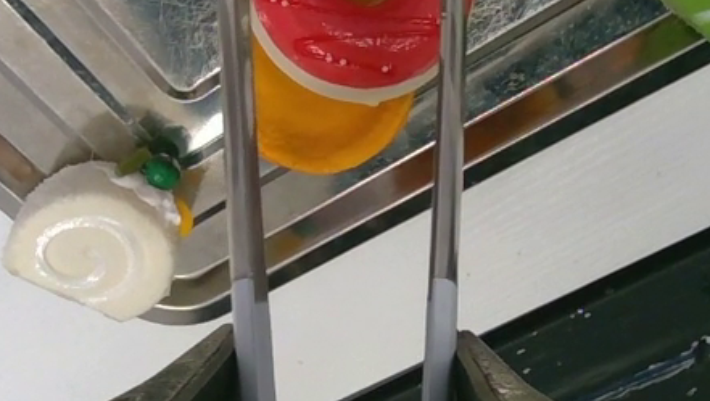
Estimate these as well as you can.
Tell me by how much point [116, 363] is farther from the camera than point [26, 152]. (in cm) 7.1 cm
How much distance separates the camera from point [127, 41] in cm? 25.4 cm
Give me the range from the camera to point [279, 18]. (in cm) 20.0 cm
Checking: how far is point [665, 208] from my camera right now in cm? 29.0 cm
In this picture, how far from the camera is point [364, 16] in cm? 20.1 cm
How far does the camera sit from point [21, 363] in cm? 35.2 cm
